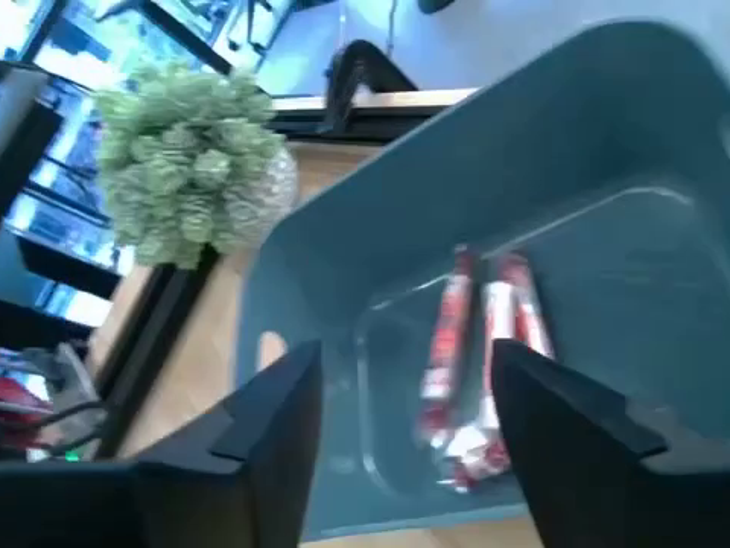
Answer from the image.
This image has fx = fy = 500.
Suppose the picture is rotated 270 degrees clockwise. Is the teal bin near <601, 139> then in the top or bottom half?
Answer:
top
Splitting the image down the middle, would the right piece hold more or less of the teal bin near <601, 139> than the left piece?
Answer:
more
